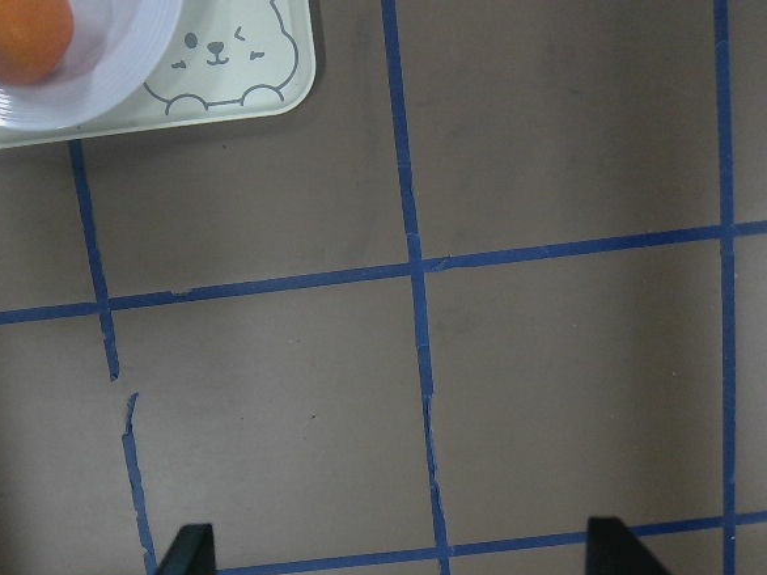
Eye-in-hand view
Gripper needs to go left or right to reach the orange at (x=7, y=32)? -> The orange at (x=7, y=32)? left.
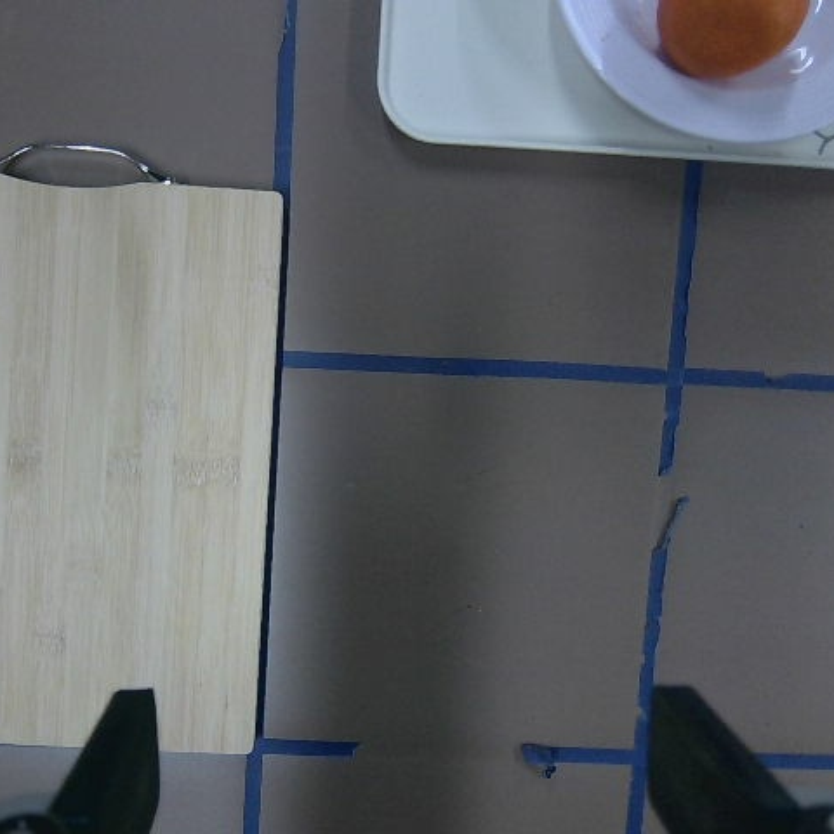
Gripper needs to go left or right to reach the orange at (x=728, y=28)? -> The orange at (x=728, y=28)? right.
